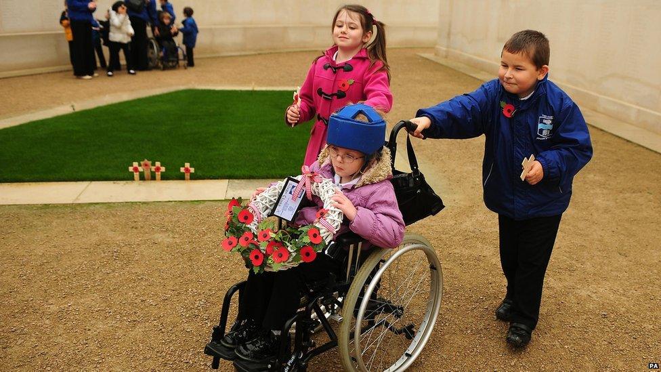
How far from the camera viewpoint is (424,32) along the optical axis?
19.8 meters

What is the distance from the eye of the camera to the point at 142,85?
10891 millimetres

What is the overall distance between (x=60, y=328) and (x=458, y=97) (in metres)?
2.63

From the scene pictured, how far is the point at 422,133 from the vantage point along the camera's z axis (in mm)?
3070

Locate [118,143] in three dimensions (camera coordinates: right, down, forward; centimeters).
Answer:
(-252, -51, 688)

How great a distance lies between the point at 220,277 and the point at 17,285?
131 cm

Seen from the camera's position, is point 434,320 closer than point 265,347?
No

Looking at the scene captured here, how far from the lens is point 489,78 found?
40.5 ft

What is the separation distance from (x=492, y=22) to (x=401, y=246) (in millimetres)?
11310

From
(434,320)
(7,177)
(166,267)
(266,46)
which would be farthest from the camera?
(266,46)

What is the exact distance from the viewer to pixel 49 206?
5059 millimetres

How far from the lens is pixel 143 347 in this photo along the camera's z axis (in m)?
3.21

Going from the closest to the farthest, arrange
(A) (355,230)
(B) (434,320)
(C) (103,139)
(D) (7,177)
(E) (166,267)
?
(A) (355,230)
(B) (434,320)
(E) (166,267)
(D) (7,177)
(C) (103,139)

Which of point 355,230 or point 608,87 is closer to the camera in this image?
point 355,230

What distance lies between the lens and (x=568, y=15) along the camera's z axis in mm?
9992

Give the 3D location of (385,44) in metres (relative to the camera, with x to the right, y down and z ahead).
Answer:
(0.35, -0.90, 3.69)

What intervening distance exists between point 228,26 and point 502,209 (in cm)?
1415

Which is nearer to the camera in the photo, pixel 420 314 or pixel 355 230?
pixel 355 230

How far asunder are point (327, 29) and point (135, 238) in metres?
14.5

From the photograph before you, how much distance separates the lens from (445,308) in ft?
12.2

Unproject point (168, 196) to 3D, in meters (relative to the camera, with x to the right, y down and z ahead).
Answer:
(-1.49, 0.10, 5.32)

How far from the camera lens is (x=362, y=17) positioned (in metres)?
3.54

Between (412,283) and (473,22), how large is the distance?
1149cm
